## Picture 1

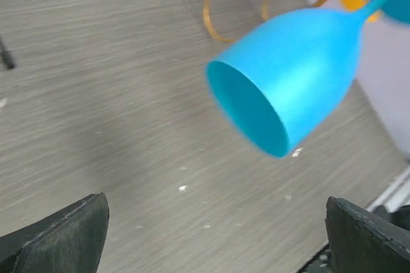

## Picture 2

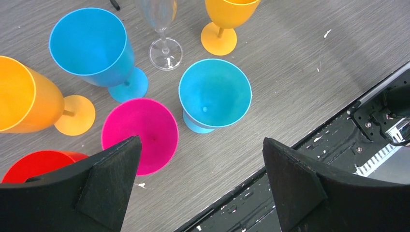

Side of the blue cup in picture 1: right.
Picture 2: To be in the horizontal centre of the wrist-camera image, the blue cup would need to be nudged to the right.
